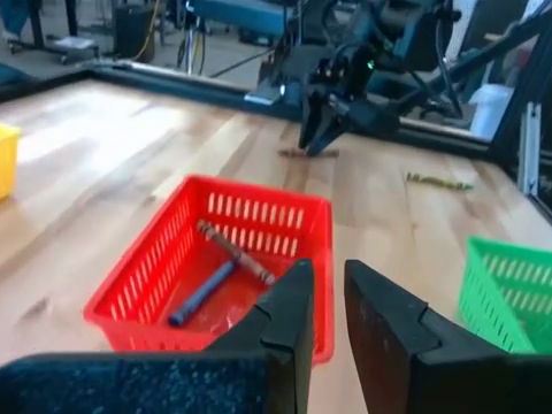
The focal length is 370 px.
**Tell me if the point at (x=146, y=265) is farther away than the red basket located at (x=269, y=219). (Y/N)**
N

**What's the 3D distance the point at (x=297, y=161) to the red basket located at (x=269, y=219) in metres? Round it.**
0.21

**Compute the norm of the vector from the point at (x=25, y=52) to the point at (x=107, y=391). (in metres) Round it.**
4.64

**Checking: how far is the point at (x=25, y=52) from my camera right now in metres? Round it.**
3.71

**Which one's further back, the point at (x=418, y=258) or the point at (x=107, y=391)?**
point at (x=418, y=258)

